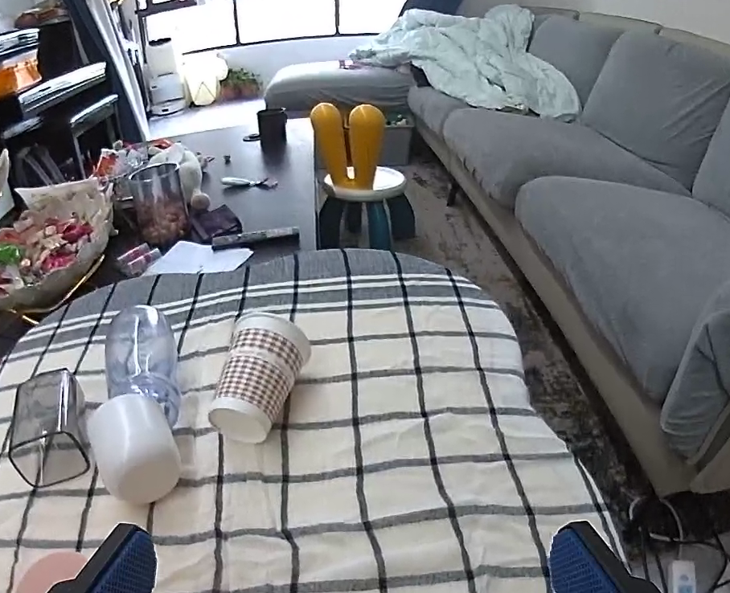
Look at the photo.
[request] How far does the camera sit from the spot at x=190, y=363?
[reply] It's roughly 473 mm from the lens.
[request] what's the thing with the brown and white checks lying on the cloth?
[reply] a paper cup, or two stacked
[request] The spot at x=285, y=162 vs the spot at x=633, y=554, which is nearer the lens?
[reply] It's the spot at x=633, y=554.
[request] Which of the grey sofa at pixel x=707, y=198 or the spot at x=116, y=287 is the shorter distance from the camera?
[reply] The spot at x=116, y=287 is in front.
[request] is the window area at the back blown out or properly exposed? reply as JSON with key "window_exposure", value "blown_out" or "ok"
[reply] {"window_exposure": "blown_out"}
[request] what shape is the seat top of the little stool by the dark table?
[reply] round
